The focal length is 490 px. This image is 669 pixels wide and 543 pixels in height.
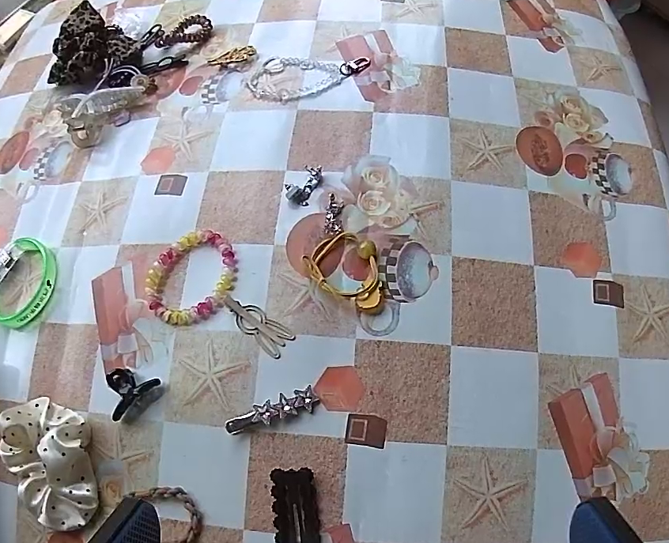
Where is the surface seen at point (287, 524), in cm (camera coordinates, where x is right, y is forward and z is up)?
(-3.1, 27.4, -15.6)

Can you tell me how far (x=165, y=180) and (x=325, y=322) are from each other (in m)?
0.185

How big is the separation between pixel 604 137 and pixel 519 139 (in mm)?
84

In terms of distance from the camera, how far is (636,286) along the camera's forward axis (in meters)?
0.321

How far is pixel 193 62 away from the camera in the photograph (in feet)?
1.459

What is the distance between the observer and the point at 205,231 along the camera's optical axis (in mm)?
356

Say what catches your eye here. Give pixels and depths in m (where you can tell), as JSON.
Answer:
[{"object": "yellow hair tie", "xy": [349, 273]}, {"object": "black snap clip", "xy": [297, 529], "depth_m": 0.271}, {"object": "star clip", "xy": [274, 415], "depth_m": 0.304}]

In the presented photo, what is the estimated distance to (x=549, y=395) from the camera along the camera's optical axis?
29.8 cm

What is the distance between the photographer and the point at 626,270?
0.328 meters

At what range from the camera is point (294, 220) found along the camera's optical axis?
362 mm

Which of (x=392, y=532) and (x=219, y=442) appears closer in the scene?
(x=392, y=532)

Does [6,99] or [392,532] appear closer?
[392,532]

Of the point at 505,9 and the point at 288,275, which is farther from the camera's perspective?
the point at 505,9

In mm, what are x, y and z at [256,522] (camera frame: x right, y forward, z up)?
(-52, 278, -158)

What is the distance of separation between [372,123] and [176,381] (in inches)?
10.02

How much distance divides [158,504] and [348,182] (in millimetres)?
271

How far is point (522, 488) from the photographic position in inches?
10.83

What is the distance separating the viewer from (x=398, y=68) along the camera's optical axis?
1.384ft
